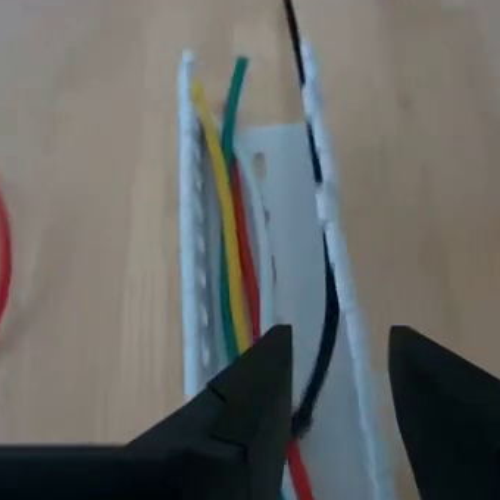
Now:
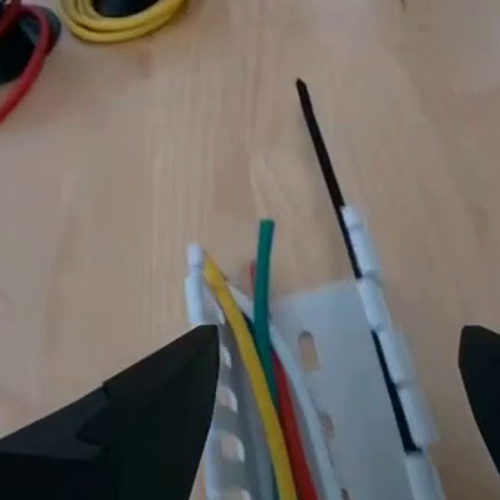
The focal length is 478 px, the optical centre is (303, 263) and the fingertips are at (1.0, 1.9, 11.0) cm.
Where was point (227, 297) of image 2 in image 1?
[204, 110]
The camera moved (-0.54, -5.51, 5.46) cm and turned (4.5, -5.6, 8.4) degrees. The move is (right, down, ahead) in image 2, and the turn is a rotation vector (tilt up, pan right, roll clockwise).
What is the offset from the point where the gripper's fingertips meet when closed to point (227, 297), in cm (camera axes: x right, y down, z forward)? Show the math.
Same point in image 1: (204, 110)
Lens distortion: small
Corrected for the turn = (204, 110) rotated by (-4.5, 5.6, -8.4) degrees = (236, 165)
Disparity in y = 165 - 297 = -132 px
Pixels from centre = 165 - 263 = -98 px
Depth = (focal length * move down - pixels from centre * move ahead) / disparity = (478 * (-5.51) - (-98) * 5.46) / (-132) = (-2633.78 - (-535.08)) / (-132) = -2098.7 / (-132) = 15.9 cm
Right of the camera = (x - centre x) * depth / focal length = (227 - 303) * 15.9 / 478 = -2.5 cm
Down from the camera = (y - centre y) * depth / focal length = (297 - 263) * 15.9 / 478 = 1.1 cm
Offset = (right, down, depth) - fingertips = (-2.5, 1.1, 15.9) - (1.0, 1.9, 11.0) = (-3.5, -0.8, 4.9) cm
Would closing now pinch that exact spot? no
